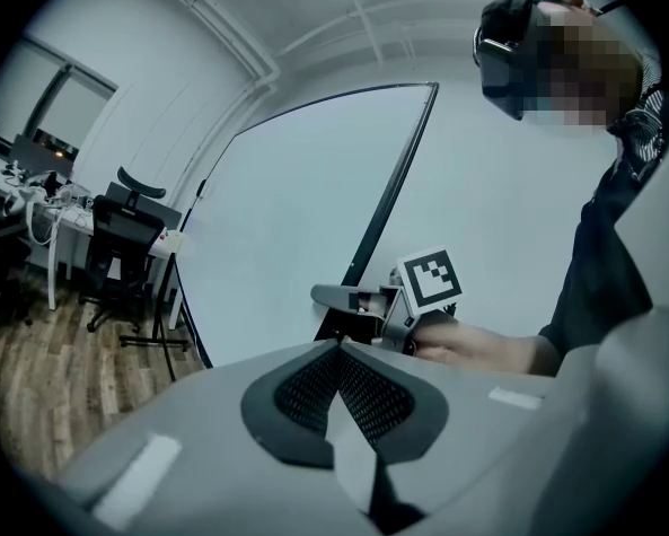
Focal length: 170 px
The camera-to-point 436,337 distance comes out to 16 centimetres.
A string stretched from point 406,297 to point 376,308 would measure 4 centimetres.
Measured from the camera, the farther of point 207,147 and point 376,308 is point 207,147.
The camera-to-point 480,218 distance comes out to 53 centimetres.
